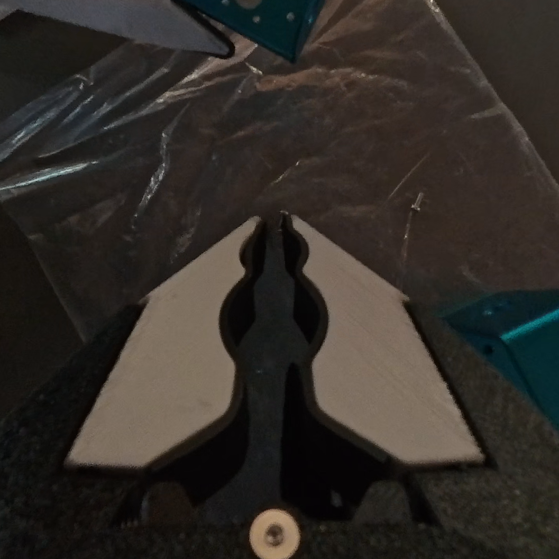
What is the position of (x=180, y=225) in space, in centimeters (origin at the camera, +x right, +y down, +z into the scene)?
(-3.7, -2.1, 15.8)

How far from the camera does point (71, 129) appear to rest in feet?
0.530

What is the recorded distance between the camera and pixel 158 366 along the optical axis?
0.263 ft

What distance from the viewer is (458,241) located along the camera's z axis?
152mm

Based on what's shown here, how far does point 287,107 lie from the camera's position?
0.157 m

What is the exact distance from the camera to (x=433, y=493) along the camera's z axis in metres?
0.061

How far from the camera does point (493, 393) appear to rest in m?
0.075

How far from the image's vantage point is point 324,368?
0.080 metres

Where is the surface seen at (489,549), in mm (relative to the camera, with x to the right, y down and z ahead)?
(25, 32, 51)

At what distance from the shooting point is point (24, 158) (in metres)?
0.163

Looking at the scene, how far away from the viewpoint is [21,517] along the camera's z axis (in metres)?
0.058

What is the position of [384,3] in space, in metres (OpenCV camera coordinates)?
(0.039, -0.104, 0.155)
